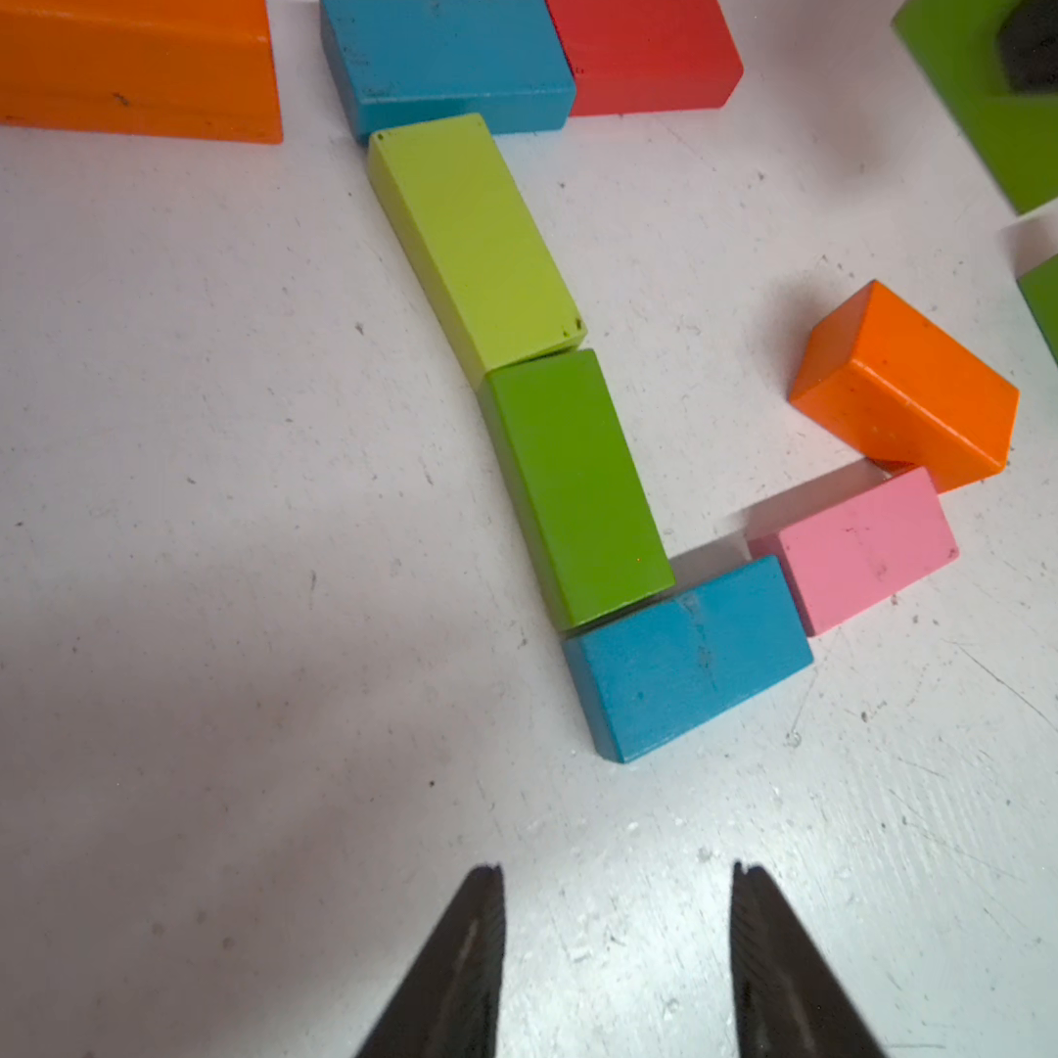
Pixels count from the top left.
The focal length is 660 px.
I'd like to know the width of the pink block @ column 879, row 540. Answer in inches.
1.1 in
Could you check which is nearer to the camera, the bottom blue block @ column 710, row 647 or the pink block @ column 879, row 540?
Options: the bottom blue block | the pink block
the bottom blue block
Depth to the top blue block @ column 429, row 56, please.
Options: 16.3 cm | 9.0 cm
16.3 cm
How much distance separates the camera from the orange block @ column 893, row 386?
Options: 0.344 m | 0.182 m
0.182 m
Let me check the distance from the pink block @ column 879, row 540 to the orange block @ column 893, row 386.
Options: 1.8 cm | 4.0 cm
4.0 cm
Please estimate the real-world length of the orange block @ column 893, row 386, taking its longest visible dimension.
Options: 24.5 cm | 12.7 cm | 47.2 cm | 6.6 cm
6.6 cm
